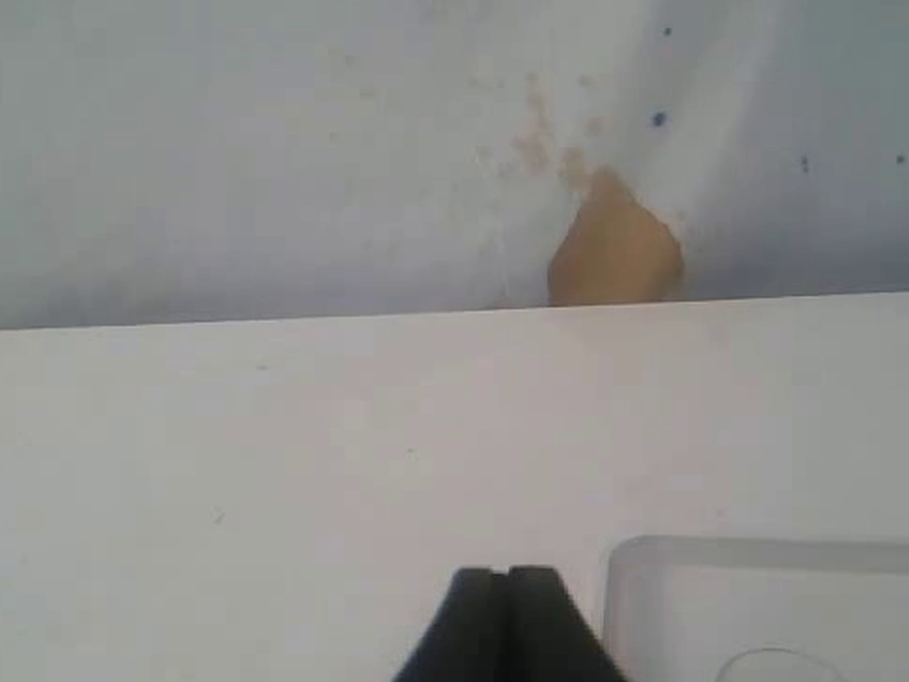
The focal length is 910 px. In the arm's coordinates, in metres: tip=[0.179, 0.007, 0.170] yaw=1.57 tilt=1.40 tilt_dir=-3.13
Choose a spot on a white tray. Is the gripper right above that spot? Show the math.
White tray: pixel (906, 584)
Going straight down, the gripper lands: below the image
Offset right in the image ≈ 0.167 m
Offset up in the image ≈ 0.218 m
Image right, in the arm's axes = (cos(yaw), sin(yaw)) = (cos(1.57), sin(1.57)) = (0.001, 1.000)
Image up, in the arm's axes = (-sin(yaw), cos(yaw)) = (-1.000, 0.001)
Move = offset right × image right + offset up × image up = 0.167 × (0.001, 1.000) + 0.218 × (-1.000, 0.001) = (-0.218, 0.167) m
Goal = tip + move = (0.179, 0.007) + (-0.218, 0.167) = (-0.039, 0.174) m
Distance to move = √((-0.218)² + 0.167²) = 0.275 m
Lined up (within 0.02 m)? 0.275 ≥ 0.02, so no
